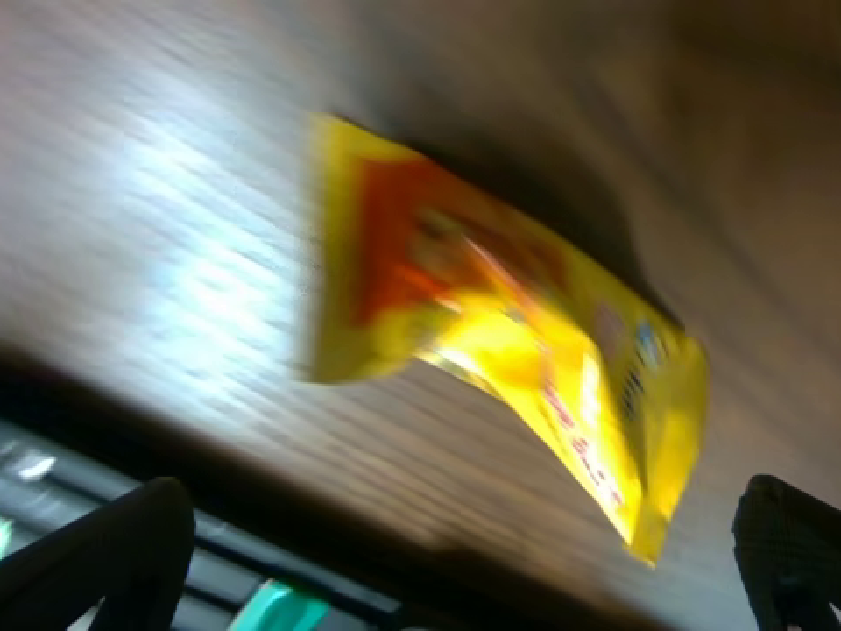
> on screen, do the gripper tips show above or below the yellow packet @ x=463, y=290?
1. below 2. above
1
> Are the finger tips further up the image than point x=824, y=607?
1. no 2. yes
2
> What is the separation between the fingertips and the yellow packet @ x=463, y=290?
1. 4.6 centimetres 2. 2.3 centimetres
1
